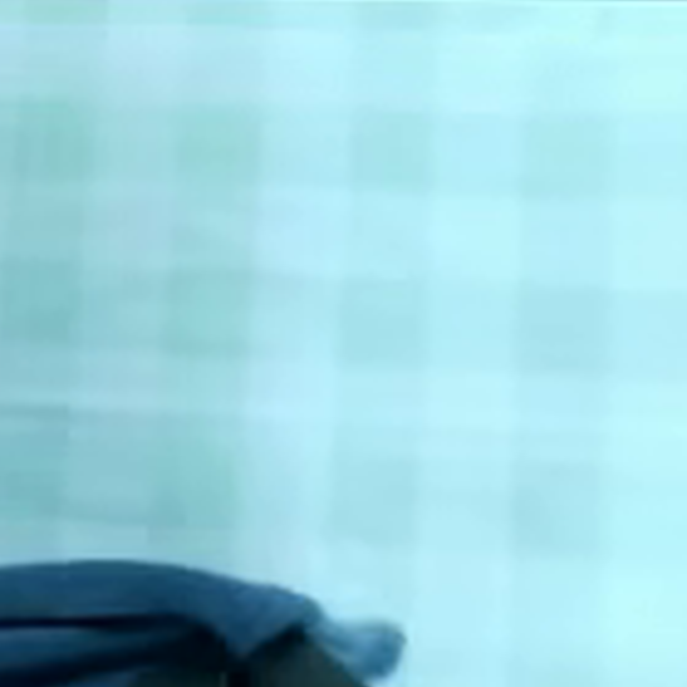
Along the viewing direction, how far away is the surface at [336, 483]? A rough figure will do. Use a full sentence.
Looking through the camera, the surface at [336, 483] is about 509 mm away.
Distance from camera to the surface at [311, 355]: does it exceed 840 mm? Reply YES or NO.
NO.
What depth does the camera see the surface at [350, 620] at? A rough figure will do. Use a full sentence.
The z-distance from the camera to the surface at [350, 620] is 495 mm.
